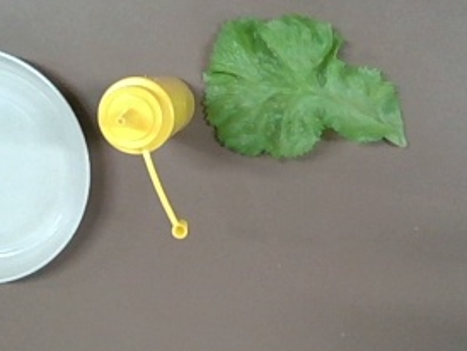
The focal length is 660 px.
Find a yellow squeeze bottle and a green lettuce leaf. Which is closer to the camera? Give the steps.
Yellow squeeze bottle: at (144, 109), depth ≈ 39.0 cm
Green lettuce leaf: at (280, 84), depth ≈ 51.9 cm
Depths: 39.0 < 51.9
Answer: yellow squeeze bottle
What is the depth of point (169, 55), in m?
0.534
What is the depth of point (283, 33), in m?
0.502
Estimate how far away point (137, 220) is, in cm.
56.3
